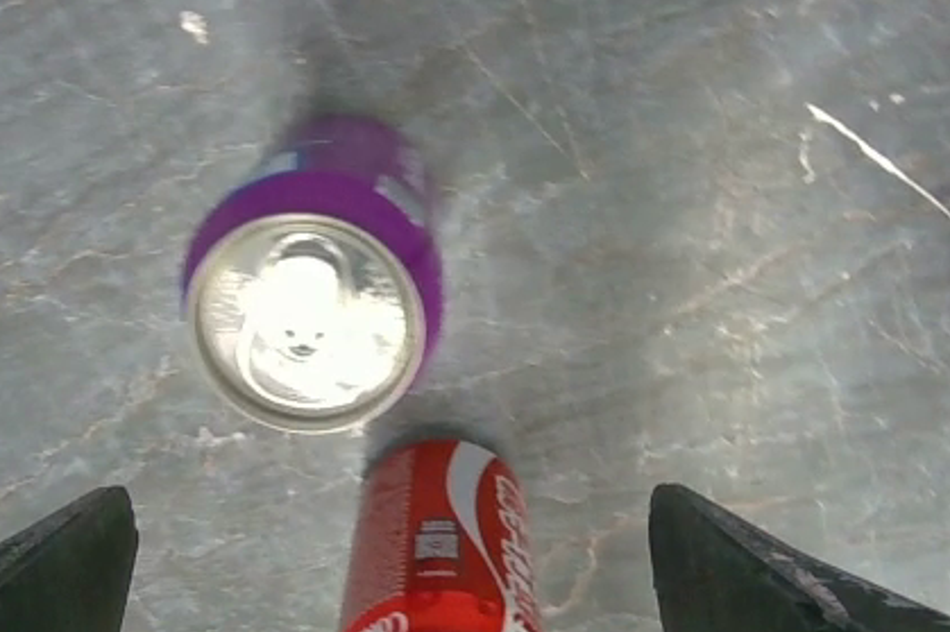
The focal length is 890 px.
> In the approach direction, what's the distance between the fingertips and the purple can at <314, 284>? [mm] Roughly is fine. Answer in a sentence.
The purple can at <314, 284> lies ahead of the gripper tips, along the gripper axis, by 60 millimetres.
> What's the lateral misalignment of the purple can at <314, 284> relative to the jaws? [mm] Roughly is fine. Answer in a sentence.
The side offset from the fingertips to the purple can at <314, 284> works out to 16 millimetres left.
